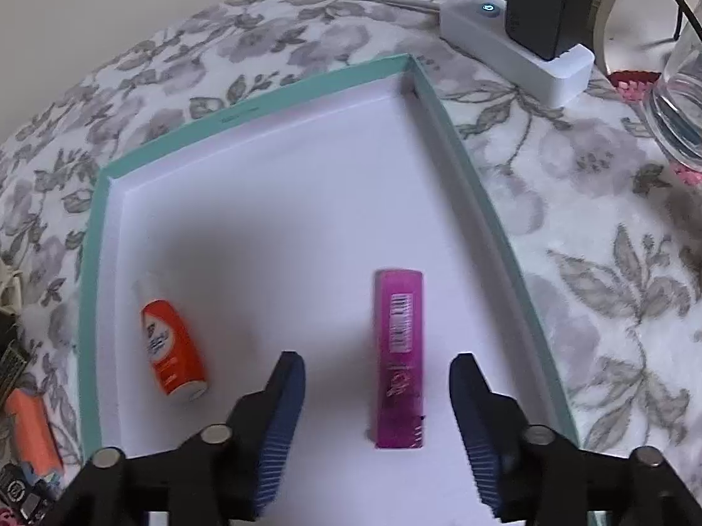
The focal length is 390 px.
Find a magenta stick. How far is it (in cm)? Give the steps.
Location: (399, 358)
Edges: (377, 359), (423, 359)
Apparent span = 423 − 377 = 46 px
True span ≈ 2.0 cm
Distance from the camera = focal length × true span ÷ apparent span = 390 × 2.0 ÷ 46 = 17.0 cm
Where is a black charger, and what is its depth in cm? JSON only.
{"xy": [530, 32], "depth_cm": 19.3}
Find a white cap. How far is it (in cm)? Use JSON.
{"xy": [151, 288], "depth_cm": 19.1}
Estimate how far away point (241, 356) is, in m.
0.183
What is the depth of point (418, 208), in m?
0.201
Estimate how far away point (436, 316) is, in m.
0.177
